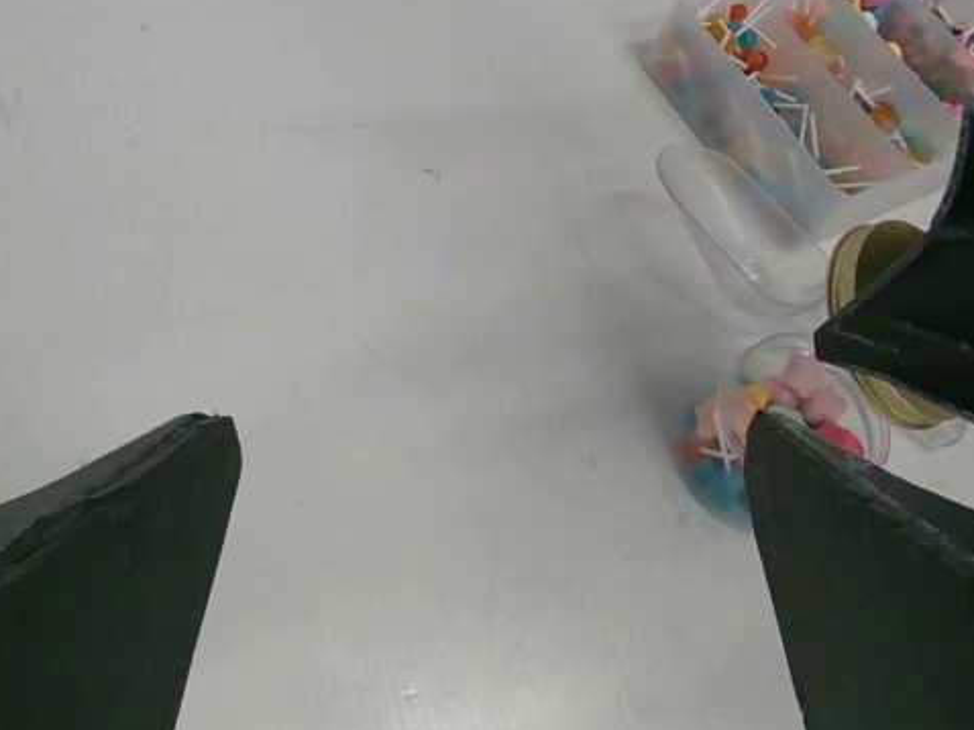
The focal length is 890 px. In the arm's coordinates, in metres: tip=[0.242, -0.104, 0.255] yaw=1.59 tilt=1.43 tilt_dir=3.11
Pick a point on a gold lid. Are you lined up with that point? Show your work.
Gold lid: pixel (869, 235)
Going straight down, the gripper lands at: (292, 676)
Offset right in the picture ≈ 0.180 m
Offset up in the picture ≈ 0.145 m
Picture right, in the arm's axes = (cos(yaw), sin(yaw)) = (cos(1.59), sin(1.59)) = (-0.019, 1.000)
Picture up, in the arm's axes = (-sin(yaw), cos(yaw)) = (-1.000, -0.019)
Move = offset right × picture right + offset up × picture up = 0.180 × (-0.019, 1.000) + 0.145 × (-1.000, -0.019) = (-0.148, 0.177) m
Goal = tip + move = (0.242, -0.104) + (-0.148, 0.177) = (0.094, 0.073) m
Length of the move = √((-0.148)² + 0.177²) = 0.231 m
Lined up (within 0.02 m)? 0.231 ≥ 0.02, so no
